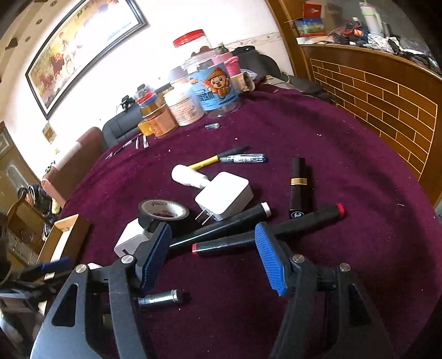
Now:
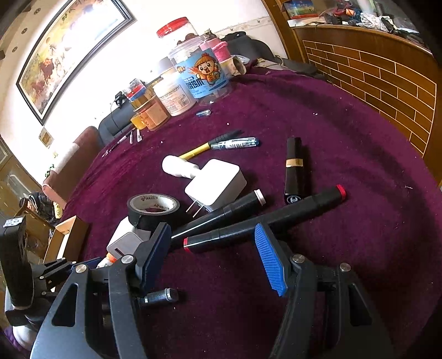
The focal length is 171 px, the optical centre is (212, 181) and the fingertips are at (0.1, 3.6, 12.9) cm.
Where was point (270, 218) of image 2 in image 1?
[276, 230]
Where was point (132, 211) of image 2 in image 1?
[143, 214]
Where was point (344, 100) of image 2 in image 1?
[347, 123]
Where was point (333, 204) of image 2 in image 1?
[332, 221]
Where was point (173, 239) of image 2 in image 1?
[181, 243]
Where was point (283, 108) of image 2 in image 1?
[289, 127]
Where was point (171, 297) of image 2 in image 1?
[177, 298]
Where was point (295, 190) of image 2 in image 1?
[298, 206]
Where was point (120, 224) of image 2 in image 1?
[128, 226]
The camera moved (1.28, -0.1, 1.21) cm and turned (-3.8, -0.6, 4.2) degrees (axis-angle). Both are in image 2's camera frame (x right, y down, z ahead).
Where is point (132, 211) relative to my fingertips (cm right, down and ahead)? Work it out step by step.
In image 1: (143, 214)
Lens distortion: too large to triangulate
Depth ≈ 15.3 cm
Right of the camera ≈ -7.9 cm
Down from the camera ≈ 2.9 cm
Offset = (right, down, depth) - fingertips = (-7.9, 2.9, 15.3) - (0.1, 3.6, 12.9) = (-8.0, -0.7, 2.4) cm
Between the fingers? no
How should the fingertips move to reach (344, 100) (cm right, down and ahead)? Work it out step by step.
In image 1: (347, 123)
Lens distortion: too large to triangulate
Depth ≈ 15.0 cm
Right of the camera ≈ 17.0 cm
Down from the camera ≈ -10.4 cm
Offset = (right, down, depth) - fingertips = (17.0, -10.4, 15.0) - (0.1, 3.6, 12.9) = (16.9, -14.0, 2.1) cm
Between the fingers? no
